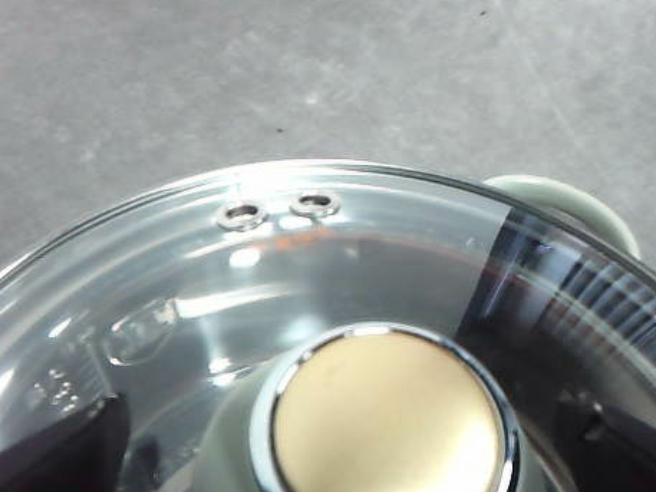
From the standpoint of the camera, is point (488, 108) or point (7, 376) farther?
point (488, 108)

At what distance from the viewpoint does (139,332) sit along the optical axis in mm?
204

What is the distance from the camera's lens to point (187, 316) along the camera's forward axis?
210 mm

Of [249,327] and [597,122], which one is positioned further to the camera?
[597,122]

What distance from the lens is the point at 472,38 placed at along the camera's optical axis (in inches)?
20.43

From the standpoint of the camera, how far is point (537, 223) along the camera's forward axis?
21.1 centimetres

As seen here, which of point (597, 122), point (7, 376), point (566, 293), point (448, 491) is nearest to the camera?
point (448, 491)

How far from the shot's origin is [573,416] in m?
0.123

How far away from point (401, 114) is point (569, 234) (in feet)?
0.878

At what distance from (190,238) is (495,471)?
13.4cm

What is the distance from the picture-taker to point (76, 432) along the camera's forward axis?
0.357 feet

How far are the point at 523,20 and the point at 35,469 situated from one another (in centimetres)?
53.0

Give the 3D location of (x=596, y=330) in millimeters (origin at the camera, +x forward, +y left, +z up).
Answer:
(200, -83, -26)

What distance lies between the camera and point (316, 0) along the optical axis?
541mm

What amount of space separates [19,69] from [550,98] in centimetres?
37.5

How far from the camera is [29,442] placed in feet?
0.345

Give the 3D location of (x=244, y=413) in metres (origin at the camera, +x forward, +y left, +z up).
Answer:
(0.125, 0.016, -0.033)

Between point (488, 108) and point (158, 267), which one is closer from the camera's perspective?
point (158, 267)

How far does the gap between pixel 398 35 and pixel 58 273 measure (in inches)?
15.29

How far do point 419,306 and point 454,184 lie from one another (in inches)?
1.74

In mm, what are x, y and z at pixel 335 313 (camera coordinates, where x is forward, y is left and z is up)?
(220, -2, -23)

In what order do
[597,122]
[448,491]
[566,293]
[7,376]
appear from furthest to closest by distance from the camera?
[597,122]
[566,293]
[7,376]
[448,491]

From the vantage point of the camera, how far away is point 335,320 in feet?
0.721
